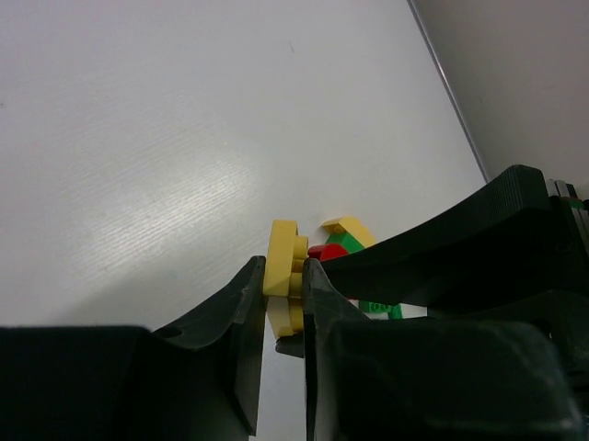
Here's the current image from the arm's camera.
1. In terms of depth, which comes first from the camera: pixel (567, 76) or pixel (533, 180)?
pixel (533, 180)
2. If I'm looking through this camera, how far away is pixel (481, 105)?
65.9 cm
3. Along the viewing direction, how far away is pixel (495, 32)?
58.4 cm
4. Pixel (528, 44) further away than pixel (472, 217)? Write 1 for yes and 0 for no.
1
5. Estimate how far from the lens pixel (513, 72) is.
59.6 cm
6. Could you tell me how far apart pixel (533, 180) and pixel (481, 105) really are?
63.0 cm
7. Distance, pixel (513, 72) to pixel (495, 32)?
7.2 cm
